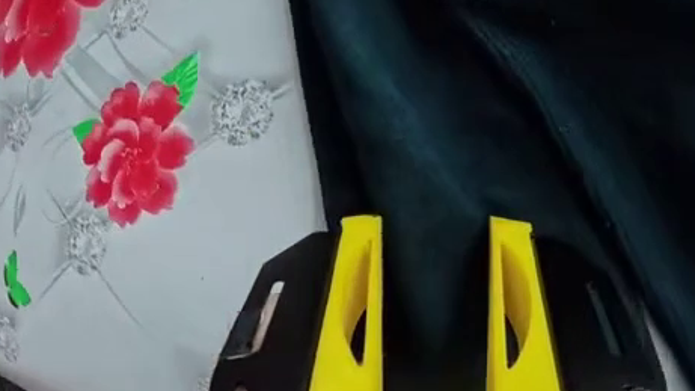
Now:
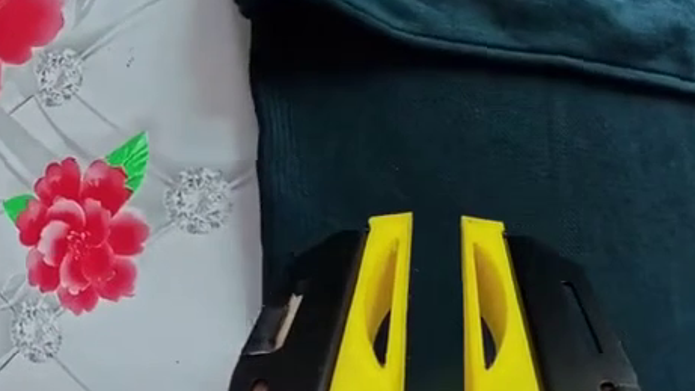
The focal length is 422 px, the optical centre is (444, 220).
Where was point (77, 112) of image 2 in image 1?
[141, 41]
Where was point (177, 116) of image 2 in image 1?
[227, 34]
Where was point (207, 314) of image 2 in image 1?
[237, 227]
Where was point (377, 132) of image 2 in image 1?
[428, 32]
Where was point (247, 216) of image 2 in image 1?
[287, 125]
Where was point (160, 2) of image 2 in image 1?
out of view
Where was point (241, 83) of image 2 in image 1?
out of view
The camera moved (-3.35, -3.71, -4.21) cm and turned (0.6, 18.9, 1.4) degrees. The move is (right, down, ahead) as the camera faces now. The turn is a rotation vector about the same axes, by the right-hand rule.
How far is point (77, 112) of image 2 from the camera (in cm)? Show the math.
Match in image 1: (141, 41)
Lens distortion: too large to triangulate
Estimated depth ≈ 16.5 cm
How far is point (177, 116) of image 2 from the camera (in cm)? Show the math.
Match in image 1: (227, 34)
Lens distortion: too large to triangulate
Estimated depth ≈ 18.3 cm
